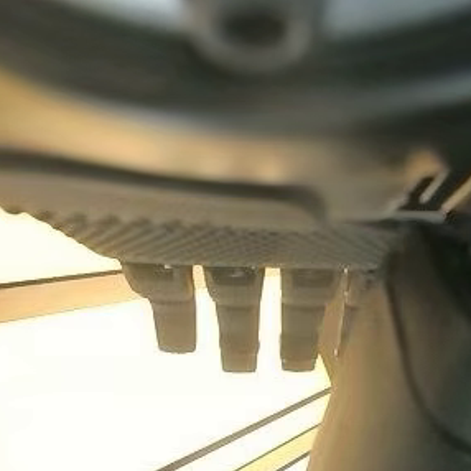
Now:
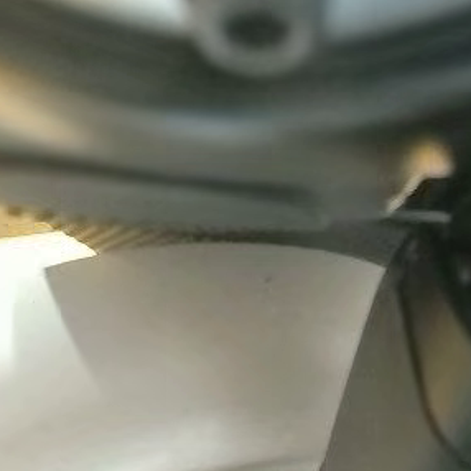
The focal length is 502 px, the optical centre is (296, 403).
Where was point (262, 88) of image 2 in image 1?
on the gripper
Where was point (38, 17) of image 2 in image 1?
on the gripper
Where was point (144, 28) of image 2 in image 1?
on the gripper
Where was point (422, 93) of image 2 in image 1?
on the gripper
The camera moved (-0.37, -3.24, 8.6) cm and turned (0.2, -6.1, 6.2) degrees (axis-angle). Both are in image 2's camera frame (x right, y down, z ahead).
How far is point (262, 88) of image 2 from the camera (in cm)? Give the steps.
In image 1: it moves with the camera, so can't triangulate
Depth by eye ≈ 3.9 cm
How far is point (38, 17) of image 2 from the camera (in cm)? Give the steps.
In image 1: it moves with the camera, so can't triangulate
Depth by eye ≈ 3.5 cm
